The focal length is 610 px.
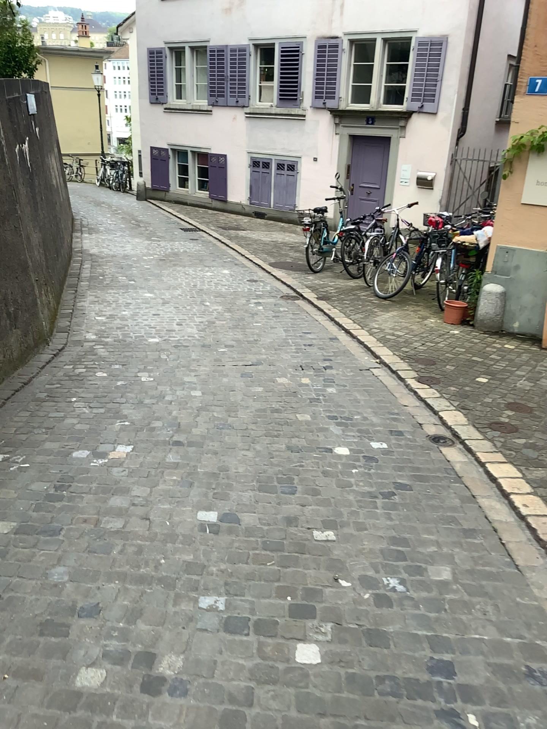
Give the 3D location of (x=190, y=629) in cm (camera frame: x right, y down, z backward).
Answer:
(-28, 95, -211)

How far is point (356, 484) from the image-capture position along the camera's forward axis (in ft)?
10.8

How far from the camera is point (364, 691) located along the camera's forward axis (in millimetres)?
1905

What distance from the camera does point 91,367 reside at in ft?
15.6

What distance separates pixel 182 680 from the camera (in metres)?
1.88

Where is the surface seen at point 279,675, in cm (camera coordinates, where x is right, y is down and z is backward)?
(2, 102, -194)

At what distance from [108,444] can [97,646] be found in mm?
1624

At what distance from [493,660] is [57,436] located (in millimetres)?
2592

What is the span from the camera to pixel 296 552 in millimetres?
2617

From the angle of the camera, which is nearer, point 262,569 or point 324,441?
point 262,569

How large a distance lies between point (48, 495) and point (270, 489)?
1.09 m

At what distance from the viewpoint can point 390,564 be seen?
259cm

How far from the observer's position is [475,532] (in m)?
2.89

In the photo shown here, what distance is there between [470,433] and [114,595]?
8.62 feet

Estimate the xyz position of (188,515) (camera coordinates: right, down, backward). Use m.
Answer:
(-0.39, 0.74, -2.83)

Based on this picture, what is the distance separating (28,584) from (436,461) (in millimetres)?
2338

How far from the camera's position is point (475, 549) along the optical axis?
275cm

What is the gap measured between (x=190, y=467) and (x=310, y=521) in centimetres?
78

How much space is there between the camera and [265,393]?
4.50 metres
